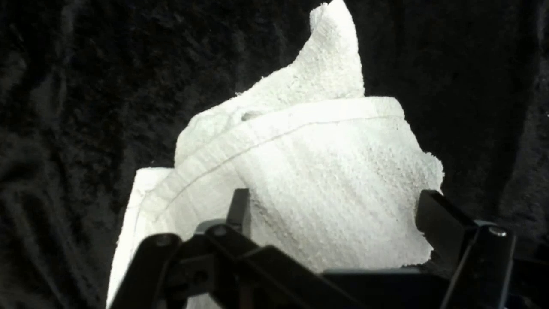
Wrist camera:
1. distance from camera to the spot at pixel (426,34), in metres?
The depth is 0.215 metres.
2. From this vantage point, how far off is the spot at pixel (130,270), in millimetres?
It's 93 millimetres away.
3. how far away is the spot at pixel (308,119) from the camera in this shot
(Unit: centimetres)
Approximately 15.9 centimetres.
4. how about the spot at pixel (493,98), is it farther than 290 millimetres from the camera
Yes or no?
No
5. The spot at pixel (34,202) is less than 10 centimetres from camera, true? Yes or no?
No
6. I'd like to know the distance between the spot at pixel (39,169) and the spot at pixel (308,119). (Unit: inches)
They're about 6.9 inches apart.
